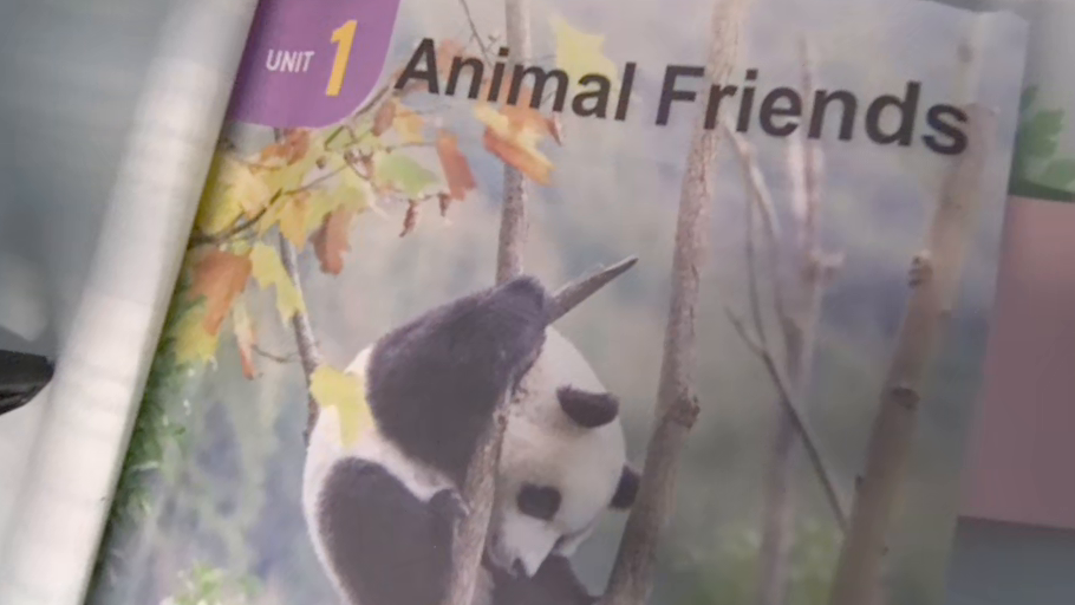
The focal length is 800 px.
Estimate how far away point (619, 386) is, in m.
0.15
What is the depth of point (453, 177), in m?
0.17
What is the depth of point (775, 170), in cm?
15.4
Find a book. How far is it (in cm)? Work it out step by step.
Location: (533, 514)
Edges: (127, 430), (947, 557)
Apparent span = sqrt((947 - 127)**2 + (557 - 430)**2) = 830 px
Real span ~ 16.7 cm
Depth = focal length * real span / apparent span = 800 * 16.7 / 830 = 16.1 cm
